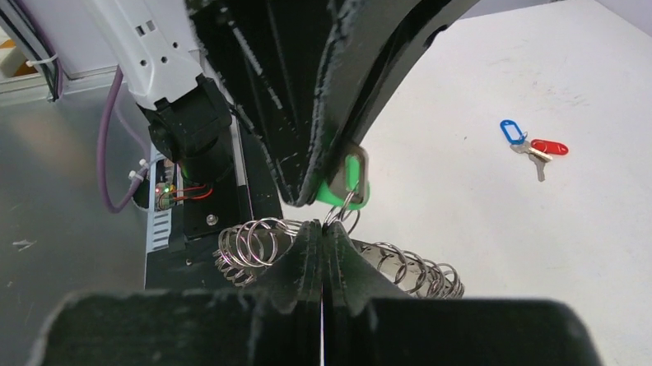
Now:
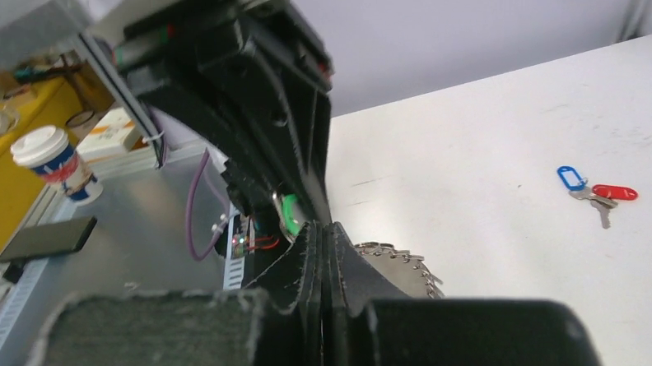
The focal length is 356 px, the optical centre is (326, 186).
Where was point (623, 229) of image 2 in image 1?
[555, 182]
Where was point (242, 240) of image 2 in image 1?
[167, 189]
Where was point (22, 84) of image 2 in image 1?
out of view
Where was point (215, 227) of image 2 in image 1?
[133, 174]
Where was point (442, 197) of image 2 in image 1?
[390, 147]
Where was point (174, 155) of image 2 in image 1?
[74, 85]
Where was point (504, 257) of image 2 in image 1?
[450, 208]
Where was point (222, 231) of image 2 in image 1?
[142, 179]
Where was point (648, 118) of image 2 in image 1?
[578, 77]
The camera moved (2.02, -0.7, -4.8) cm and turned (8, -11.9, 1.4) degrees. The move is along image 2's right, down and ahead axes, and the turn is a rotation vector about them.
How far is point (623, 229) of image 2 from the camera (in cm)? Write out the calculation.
Match in image 1: (555, 182)
Lens distortion: small
Without the rotation = (555, 182) rotated by (-8, 11.9, -1.4) degrees = (681, 228)
Disparity in x = 681 − 623 = 58 px
Pixels from centre = 681 − 326 = 355 px
Depth = (focal length × move right − pixels from centre × move ahead) ÷ disparity = (356 × 2.02 − 355 × (-4.8)) ÷ 58 = (719.12 − (-1704)) ÷ 58 = 2423.12 ÷ 58 = 41.8 cm
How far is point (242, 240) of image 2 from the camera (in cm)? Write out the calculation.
Match in image 1: (167, 189)
Lens distortion: small
Without the rotation = (167, 189) rotated by (-8, 11.9, -1.4) degrees = (249, 240)
Disparity in x = 249 − 242 = 7 px, too small to triangulate
Depth ≈ 54.4 cm
